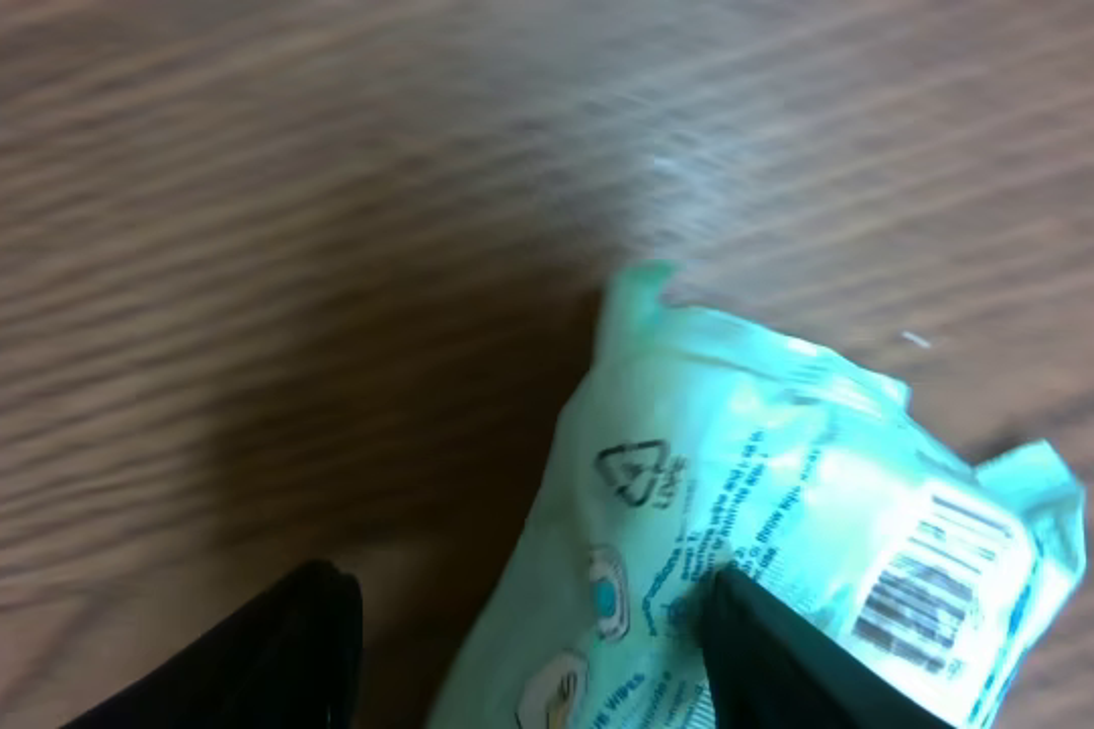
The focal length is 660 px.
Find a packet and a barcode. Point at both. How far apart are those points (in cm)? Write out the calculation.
Packet: pixel (766, 505), depth ≈ 8.7 cm
Barcode: pixel (910, 596), depth ≈ 8.8 cm
Offset in the image plane ≈ 2.4 cm
Depth offset = 8.8 - 8.7 = 0.1 cm
Straight-line distance = sqrt(offset in the image plane^2 + depth offset^2) = sqrt(2.4^2 + 0.1^2) = 2.4 cm
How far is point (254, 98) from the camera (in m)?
0.106
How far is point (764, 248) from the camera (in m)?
0.106
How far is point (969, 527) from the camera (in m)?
0.089
